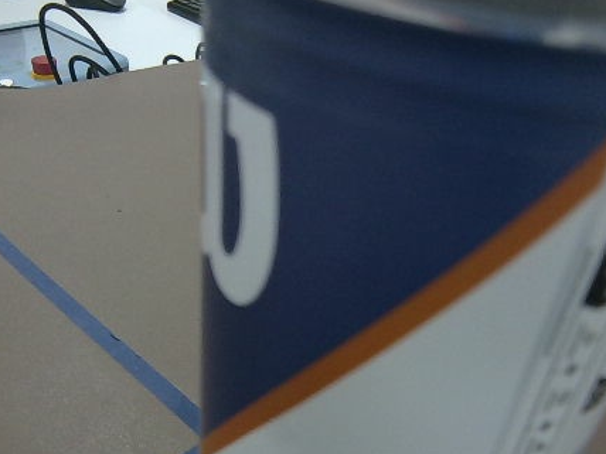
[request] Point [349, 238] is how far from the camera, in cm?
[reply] approx. 7.7 cm
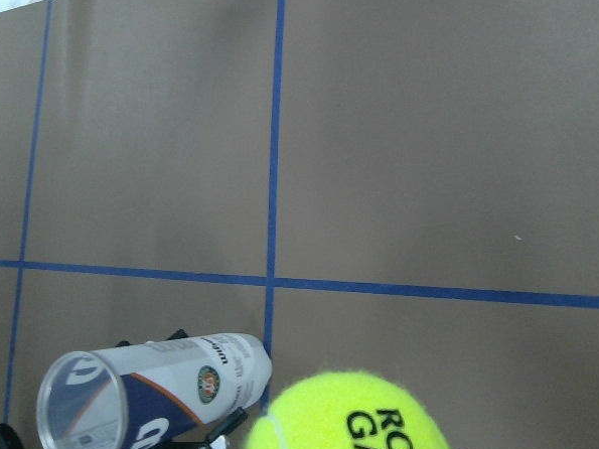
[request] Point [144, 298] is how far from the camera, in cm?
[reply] approx. 57.8 cm
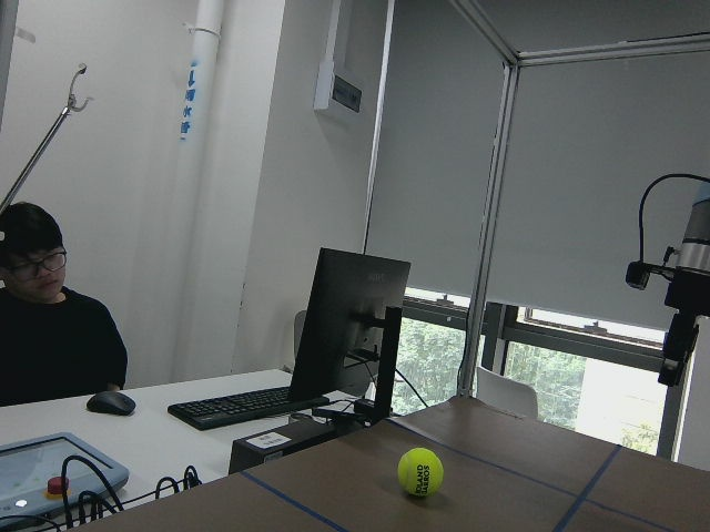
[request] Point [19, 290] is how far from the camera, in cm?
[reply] approx. 138.5 cm
